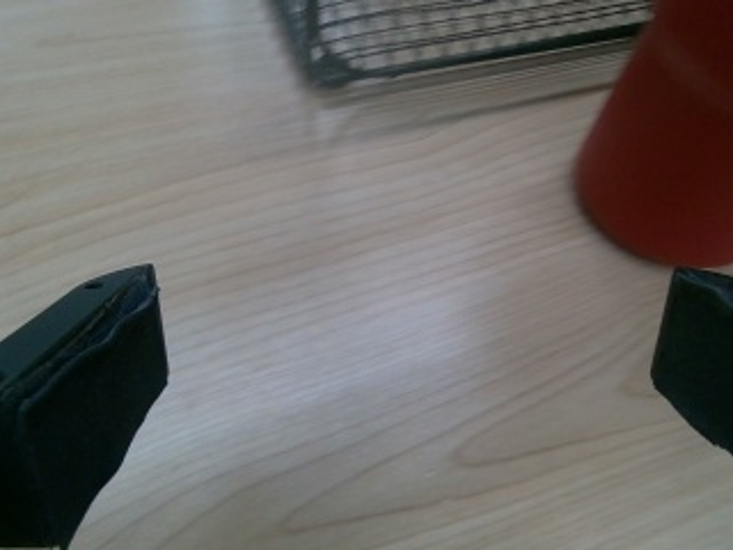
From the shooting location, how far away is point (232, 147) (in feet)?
0.647

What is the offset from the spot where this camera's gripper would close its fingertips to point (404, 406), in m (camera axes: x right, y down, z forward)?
(0.004, 0.032, 0.036)

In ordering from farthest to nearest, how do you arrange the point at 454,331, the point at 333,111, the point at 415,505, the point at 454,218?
the point at 333,111 → the point at 454,218 → the point at 454,331 → the point at 415,505

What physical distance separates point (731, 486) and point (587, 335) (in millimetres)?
56

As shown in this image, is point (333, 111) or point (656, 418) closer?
point (656, 418)

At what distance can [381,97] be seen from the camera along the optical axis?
0.217 meters

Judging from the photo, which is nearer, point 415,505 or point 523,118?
point 415,505

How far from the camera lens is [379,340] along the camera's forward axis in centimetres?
16.0

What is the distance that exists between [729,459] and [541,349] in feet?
0.200

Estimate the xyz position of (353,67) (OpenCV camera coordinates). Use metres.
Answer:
(-0.005, -0.090, 0.215)

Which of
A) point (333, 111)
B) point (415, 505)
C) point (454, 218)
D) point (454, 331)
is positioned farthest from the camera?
point (333, 111)

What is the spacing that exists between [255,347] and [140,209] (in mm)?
70

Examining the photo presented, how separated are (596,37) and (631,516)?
0.204 meters

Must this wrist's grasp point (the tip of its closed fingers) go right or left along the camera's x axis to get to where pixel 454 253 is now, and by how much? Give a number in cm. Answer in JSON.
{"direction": "right", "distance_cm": 2.4}

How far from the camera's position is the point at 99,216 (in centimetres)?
17.6

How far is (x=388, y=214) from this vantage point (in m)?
0.186

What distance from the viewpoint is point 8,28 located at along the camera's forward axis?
0.744ft

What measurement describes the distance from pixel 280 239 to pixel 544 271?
9.4cm

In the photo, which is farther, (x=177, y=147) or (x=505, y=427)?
(x=177, y=147)

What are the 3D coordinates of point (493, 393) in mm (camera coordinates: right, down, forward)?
(39, 36, 153)

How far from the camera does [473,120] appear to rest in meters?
0.214

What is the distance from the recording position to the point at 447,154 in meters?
0.203

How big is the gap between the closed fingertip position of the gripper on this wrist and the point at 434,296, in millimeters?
58

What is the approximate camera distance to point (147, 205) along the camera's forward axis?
18.1cm

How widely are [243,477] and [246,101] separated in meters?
0.150

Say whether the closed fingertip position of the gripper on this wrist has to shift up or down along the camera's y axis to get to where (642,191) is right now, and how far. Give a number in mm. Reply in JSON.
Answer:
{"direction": "up", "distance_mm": 35}

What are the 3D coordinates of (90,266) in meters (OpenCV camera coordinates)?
(-0.094, -0.003, 0.166)
